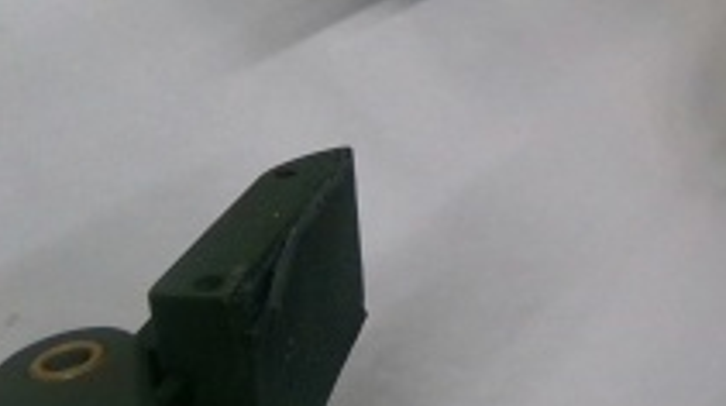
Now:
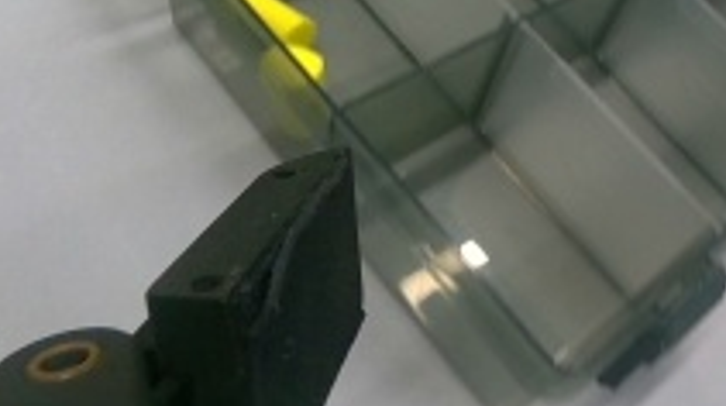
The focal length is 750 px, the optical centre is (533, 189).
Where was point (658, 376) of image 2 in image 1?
out of view
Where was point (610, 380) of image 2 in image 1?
out of view
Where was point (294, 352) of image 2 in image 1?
on the gripper
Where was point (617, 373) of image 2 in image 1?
out of view
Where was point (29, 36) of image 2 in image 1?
out of view
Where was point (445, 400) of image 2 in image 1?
out of view
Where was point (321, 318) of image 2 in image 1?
on the gripper
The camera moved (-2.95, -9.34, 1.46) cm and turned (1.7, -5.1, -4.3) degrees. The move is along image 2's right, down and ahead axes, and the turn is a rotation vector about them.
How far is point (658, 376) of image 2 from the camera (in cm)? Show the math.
In image 1: out of view, so can't triangulate
Depth: about 17.9 cm
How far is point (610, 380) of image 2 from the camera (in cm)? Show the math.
In image 1: out of view, so can't triangulate
Depth: about 16.3 cm
